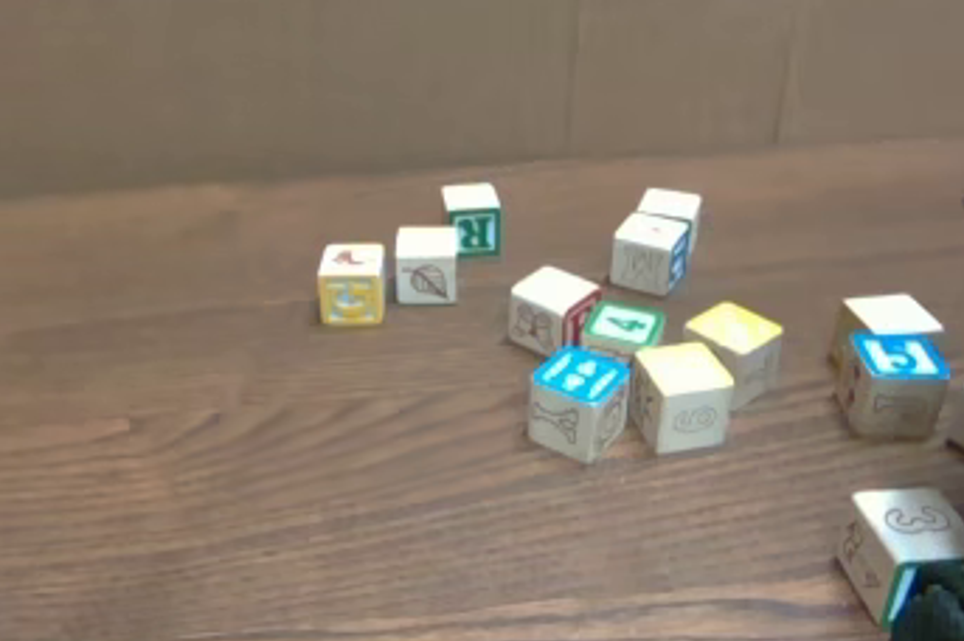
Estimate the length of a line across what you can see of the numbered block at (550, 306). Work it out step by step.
True size: about 3.9 cm
Edges: (531, 350), (565, 273)
Apparent size = sqrt((565 - 531)^2 + (350 - 273)^2) = 84 px
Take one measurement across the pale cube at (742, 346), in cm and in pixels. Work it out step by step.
True size: about 4.0 cm
Edges: (717, 306), (768, 387)
Apparent size = sqrt((768 - 717)^2 + (387 - 306)^2) = 96 px
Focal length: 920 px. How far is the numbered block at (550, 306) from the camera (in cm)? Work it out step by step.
Depth = focal length * true size / apparent size = 920 * 3.9 / 84 = 42.7 cm
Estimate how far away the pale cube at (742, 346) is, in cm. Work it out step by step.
Depth = focal length * true size / apparent size = 920 * 4.0 / 96 = 38.3 cm
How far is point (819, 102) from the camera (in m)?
0.629
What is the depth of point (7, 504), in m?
0.354
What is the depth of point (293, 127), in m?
0.624
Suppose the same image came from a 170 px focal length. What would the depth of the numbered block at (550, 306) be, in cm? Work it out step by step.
Depth = focal length * true size / apparent size = 170 * 3.9 / 84 = 7.9 cm
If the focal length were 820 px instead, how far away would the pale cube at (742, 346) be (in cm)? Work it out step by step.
Depth = focal length * true size / apparent size = 820 * 4.0 / 96 = 34.2 cm
